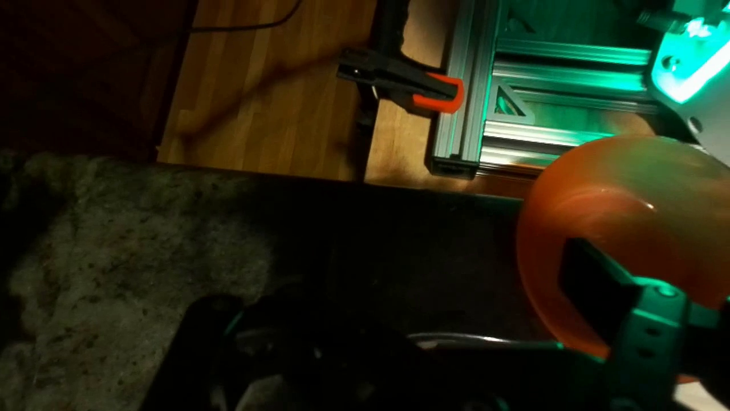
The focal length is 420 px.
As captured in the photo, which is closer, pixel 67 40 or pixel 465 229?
pixel 465 229

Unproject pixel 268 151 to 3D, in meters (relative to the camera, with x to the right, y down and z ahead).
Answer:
(-0.330, -0.184, 1.385)

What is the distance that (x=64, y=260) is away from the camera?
0.295 metres

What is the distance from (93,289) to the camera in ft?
0.942

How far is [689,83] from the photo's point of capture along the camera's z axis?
0.994ft

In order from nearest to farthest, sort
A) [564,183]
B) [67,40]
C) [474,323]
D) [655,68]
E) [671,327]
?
[671,327] → [564,183] → [474,323] → [655,68] → [67,40]

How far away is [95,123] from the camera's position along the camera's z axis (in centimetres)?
109.9

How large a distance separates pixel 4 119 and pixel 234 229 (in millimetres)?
882

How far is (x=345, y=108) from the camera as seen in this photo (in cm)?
137.6

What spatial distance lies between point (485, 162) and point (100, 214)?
0.964ft

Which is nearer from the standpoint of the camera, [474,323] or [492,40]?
[474,323]

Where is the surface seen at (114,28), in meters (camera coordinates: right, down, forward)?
(-0.670, -0.470, 1.104)

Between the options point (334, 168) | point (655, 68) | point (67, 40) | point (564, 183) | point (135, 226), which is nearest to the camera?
point (564, 183)

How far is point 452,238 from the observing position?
0.872ft

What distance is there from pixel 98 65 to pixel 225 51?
1.628 feet

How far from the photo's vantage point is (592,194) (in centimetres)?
24.1

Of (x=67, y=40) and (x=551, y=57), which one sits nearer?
(x=551, y=57)

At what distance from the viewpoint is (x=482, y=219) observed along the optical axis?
26.6 cm

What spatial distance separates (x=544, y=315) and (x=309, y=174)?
1.178 m

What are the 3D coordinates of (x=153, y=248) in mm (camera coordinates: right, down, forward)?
(-148, 29, 289)

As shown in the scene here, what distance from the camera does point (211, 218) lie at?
289 millimetres

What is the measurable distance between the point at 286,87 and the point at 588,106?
1.211m

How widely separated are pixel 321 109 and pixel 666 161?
1.249 meters
